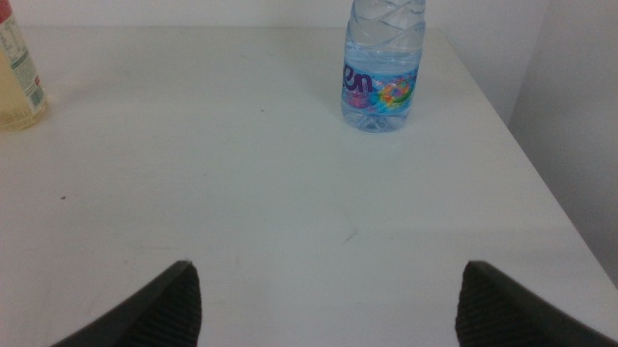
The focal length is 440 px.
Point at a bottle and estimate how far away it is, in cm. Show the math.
Position in the image: (384, 33)
Endpoints: (343, 62), (418, 67)
Size in pixels = √((418 - 343)² + (67 - 62)²) = 75 px
Physical size ≈ 6.1 cm
Distance = focal length × physical size / size in pixels = 440 × 6.1 / 75 = 35.8 cm
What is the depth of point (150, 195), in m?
0.331
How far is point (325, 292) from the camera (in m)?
0.265
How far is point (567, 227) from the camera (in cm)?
30.9
